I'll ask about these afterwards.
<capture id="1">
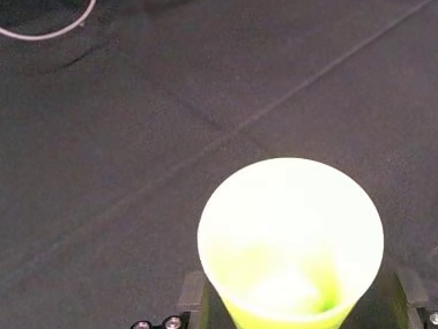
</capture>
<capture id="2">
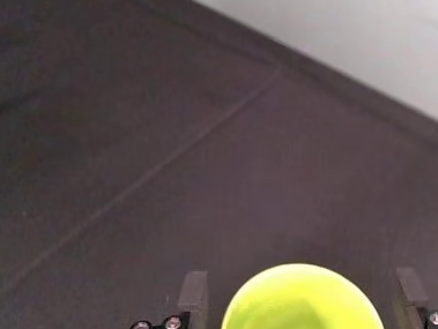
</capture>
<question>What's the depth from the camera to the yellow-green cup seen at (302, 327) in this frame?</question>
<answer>I'd estimate 229 mm.</answer>
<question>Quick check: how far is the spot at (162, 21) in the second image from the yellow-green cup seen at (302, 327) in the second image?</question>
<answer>397 mm or so.</answer>
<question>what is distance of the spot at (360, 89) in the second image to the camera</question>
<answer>Approximately 440 mm.</answer>
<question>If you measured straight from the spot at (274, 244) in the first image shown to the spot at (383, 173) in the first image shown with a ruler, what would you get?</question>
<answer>Roughly 106 mm in a straight line.</answer>
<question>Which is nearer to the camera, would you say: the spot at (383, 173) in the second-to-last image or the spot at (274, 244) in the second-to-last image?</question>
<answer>The closer one is the spot at (274, 244) in the second-to-last image.</answer>
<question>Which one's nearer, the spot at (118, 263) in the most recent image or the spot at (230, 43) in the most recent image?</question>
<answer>The spot at (118, 263) in the most recent image is closer to the camera.</answer>
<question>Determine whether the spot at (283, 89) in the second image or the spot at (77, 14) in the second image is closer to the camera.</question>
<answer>It looks like the spot at (283, 89) in the second image is nearer.</answer>
